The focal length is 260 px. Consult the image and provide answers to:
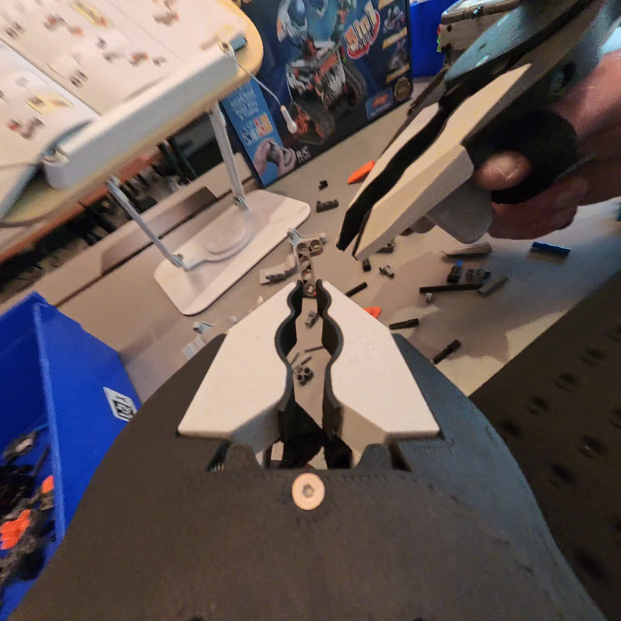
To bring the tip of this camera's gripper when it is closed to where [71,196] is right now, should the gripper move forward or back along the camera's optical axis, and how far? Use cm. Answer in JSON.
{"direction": "forward", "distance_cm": 6.2}

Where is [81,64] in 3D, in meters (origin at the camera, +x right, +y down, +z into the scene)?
(-0.190, -0.203, 0.215)

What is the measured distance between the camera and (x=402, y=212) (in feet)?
0.413

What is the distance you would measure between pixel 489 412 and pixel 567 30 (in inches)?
6.79

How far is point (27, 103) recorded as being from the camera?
190mm

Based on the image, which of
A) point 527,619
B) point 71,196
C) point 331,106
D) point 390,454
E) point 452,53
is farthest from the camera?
point 331,106

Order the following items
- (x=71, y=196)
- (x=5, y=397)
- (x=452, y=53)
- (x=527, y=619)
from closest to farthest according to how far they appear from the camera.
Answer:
1. (x=527, y=619)
2. (x=71, y=196)
3. (x=5, y=397)
4. (x=452, y=53)

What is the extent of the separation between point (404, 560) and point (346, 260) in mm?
264

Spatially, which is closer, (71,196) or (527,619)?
(527,619)

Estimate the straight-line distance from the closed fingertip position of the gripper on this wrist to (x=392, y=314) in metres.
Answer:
0.106

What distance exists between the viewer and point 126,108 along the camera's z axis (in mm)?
214

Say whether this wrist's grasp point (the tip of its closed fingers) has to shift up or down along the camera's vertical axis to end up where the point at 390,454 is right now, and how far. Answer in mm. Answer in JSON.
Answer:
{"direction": "down", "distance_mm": 49}

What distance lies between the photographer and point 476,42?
0.155 meters

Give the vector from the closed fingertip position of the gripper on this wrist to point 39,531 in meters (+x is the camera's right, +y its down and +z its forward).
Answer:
(-0.224, 0.198, 0.063)

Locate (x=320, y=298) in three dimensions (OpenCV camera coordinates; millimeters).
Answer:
(5, -6, 123)

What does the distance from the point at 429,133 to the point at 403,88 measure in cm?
42.1

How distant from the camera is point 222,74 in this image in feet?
0.862

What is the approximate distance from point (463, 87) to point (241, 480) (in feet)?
0.684

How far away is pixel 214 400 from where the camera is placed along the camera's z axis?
2.78 inches

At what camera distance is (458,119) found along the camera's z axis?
0.405 feet

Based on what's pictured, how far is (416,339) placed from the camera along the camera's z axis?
20.7 centimetres

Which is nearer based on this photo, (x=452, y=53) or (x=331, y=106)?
(x=452, y=53)

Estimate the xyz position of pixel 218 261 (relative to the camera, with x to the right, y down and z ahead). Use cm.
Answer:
(-12.8, -6.9, 36.5)

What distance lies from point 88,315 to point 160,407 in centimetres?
45.5

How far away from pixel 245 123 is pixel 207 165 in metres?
1.205

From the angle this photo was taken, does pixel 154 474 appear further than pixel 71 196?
No

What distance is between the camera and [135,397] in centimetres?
26.1
